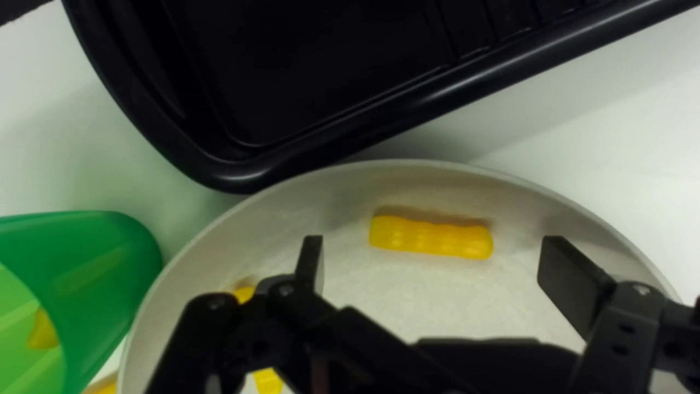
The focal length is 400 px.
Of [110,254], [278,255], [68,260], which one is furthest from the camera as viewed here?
[278,255]

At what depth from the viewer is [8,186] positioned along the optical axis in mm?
199

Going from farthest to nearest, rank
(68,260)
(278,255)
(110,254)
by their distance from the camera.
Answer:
(278,255) > (110,254) > (68,260)

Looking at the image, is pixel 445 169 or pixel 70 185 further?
pixel 70 185

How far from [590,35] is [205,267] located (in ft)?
0.565

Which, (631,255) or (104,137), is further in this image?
(104,137)

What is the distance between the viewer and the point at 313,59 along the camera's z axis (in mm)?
174

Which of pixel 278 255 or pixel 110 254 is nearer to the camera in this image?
pixel 110 254

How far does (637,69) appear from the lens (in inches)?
6.59

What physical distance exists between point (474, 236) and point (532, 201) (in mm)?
30

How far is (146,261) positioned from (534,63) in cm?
18.1

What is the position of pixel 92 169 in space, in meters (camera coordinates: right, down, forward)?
(-0.126, -0.014, 0.194)

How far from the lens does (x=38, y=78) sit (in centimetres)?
18.7

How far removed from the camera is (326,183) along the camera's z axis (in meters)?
0.159

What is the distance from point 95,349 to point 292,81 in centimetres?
12.7

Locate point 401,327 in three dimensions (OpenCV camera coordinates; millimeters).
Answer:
(24, 63, 197)

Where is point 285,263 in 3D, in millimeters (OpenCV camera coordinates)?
(-31, 31, 189)

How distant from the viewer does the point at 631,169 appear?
176 millimetres

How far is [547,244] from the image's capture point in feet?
0.499

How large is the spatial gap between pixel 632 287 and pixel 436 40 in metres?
0.115

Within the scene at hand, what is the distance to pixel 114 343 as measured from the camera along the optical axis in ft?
0.501

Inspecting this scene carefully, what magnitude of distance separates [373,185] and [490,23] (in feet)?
0.270

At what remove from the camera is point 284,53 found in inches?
6.88
